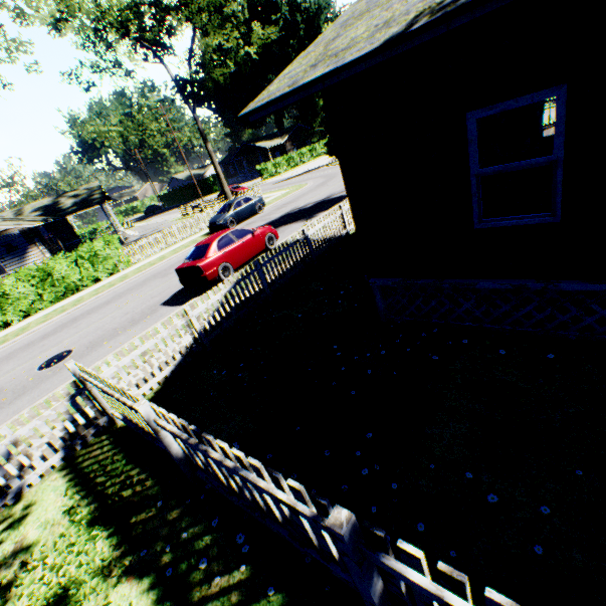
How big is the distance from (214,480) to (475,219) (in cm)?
530

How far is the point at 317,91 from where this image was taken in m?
4.06

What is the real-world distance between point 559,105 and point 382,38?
218 cm

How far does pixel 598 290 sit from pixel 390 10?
187 inches

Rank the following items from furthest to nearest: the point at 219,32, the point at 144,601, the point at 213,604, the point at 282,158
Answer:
the point at 282,158 > the point at 219,32 > the point at 144,601 > the point at 213,604

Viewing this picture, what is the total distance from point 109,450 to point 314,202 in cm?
1910

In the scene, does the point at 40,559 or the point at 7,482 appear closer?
the point at 40,559

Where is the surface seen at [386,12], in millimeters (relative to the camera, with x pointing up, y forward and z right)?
(3830, 4270, 1101)

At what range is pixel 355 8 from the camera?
6.09 meters

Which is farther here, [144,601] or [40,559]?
[40,559]

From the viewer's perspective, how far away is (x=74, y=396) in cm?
622

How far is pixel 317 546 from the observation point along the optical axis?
3109mm

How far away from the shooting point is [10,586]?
4.30m

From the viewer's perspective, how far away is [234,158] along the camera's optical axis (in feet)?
216

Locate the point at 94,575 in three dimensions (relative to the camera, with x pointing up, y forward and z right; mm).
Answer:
(-3444, 4066, -2630)

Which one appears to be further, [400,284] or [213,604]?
[400,284]

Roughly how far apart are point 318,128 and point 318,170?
1307 inches

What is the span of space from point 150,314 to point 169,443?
9006 mm

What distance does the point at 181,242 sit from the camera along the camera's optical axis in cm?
2404

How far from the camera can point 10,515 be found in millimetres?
5500

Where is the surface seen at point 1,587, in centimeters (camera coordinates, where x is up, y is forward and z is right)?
(-386, 438, -409)

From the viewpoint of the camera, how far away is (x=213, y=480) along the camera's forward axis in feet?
14.2

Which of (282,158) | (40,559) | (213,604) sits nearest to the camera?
(213,604)
